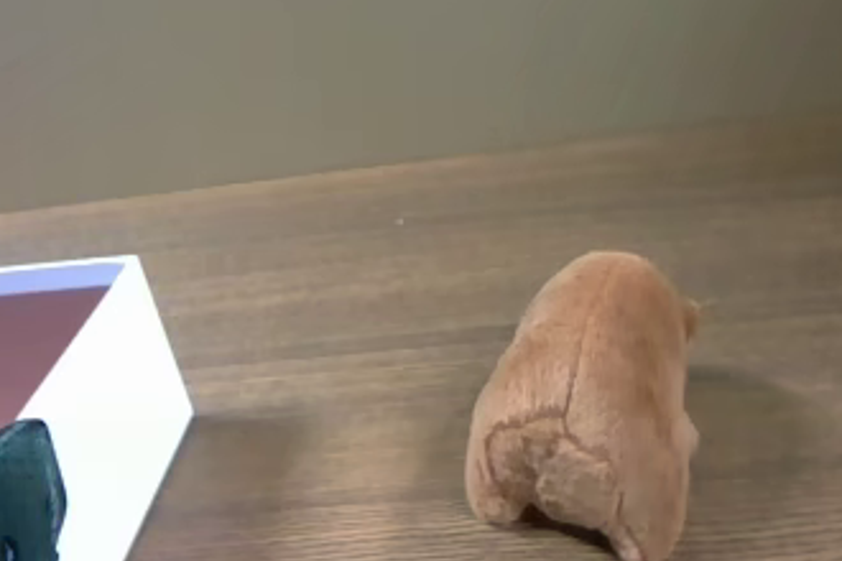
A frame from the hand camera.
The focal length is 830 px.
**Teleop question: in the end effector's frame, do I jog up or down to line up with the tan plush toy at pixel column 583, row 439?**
down

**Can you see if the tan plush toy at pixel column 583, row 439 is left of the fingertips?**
no

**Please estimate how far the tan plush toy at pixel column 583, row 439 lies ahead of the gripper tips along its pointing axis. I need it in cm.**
14.0

